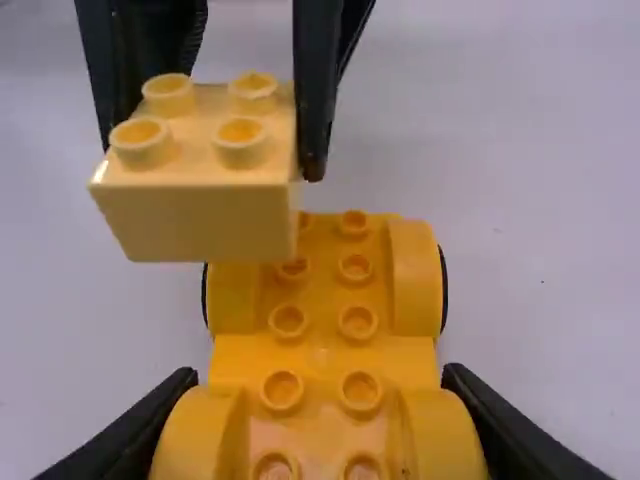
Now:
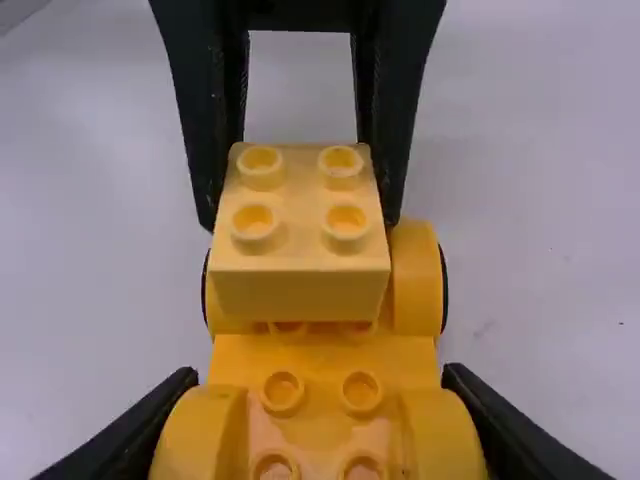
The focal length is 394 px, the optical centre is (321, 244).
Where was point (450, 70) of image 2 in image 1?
[389, 77]
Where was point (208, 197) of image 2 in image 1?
moved
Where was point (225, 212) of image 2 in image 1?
moved
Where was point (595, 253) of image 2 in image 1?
[515, 229]
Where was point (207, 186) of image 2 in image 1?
moved
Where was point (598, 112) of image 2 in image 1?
[517, 111]
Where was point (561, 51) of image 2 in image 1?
[485, 60]
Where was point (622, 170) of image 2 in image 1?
[537, 159]
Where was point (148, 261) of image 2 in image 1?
[107, 257]
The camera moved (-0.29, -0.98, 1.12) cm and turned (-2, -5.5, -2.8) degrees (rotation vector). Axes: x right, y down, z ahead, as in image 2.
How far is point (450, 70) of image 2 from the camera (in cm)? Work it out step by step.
Same point in image 1: (389, 77)
Lens distortion: small
Corrected for the turn = (389, 77) rotated by (2, 5.5, 2.8) degrees = (439, 61)
Shift in x = 439 - 450 = -11 px
Pixels from centre = 439 - 321 = 118 px
Depth = (focal length * move right - pixels from centre * move ahead) / shift = (394 * (-0.29) - 118 * 1.12) / (-11) = (-114.26 - 132.16) / (-11) = -246.42 / (-11) = 22.4 cm
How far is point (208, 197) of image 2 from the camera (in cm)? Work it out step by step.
Same point in image 1: it moved, so can't triangulate
Estimated depth: about 8.1 cm
